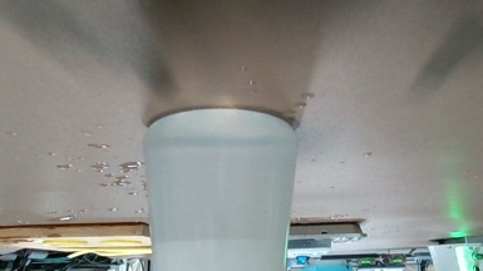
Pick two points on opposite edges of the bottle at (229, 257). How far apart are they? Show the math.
Real span ≈ 5.5 cm
Endpoints: (152, 257), (284, 257)
Span in pixels = 284 − 152 = 132 px
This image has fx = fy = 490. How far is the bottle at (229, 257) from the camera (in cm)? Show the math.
Distance = focal length × real span ÷ span in pixels = 490 × 5.5 ÷ 132 = 20.4 cm
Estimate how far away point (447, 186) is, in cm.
41.9
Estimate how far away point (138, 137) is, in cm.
23.9
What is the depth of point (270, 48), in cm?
14.6
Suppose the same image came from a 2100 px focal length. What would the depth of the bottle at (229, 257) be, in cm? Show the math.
Distance = focal length × real span ÷ span in pixels = 2100 × 5.5 ÷ 132 = 87.5 cm
